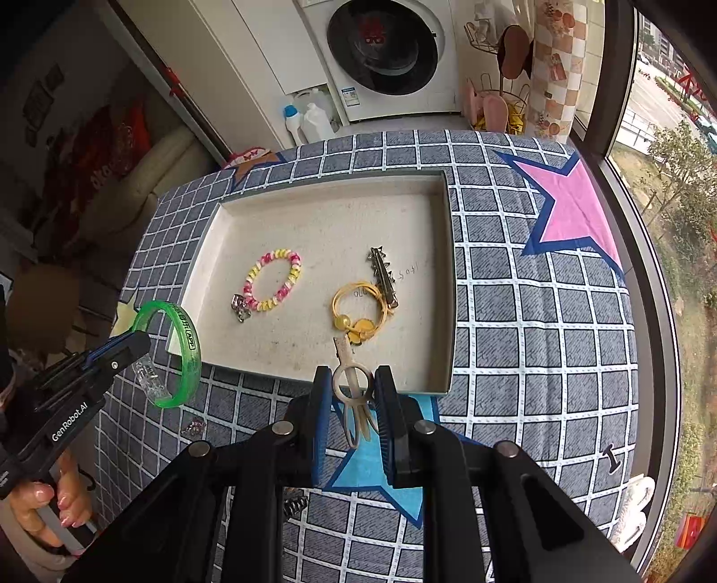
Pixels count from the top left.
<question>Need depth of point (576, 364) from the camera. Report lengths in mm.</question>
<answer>Depth: 172 millimeters.</answer>
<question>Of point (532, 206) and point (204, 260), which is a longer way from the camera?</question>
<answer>It's point (204, 260).</answer>
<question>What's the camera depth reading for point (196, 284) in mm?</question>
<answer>It's about 300 millimeters away.</answer>
